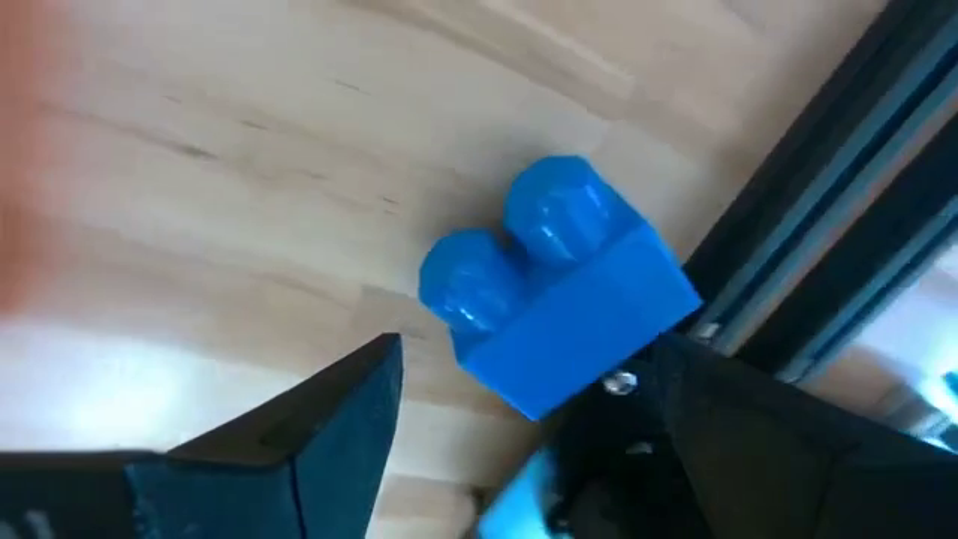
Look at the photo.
Give the end-effector-frame move to the blue brick @ <562, 292>, all three parts. No need to be exact.
10 millimeters right, 4 millimeters up and 25 millimeters forward
What's the fingertip-to-target distance if the target is the dark frame rail @ <838, 225>? No need to be exact.
about 134 millimeters
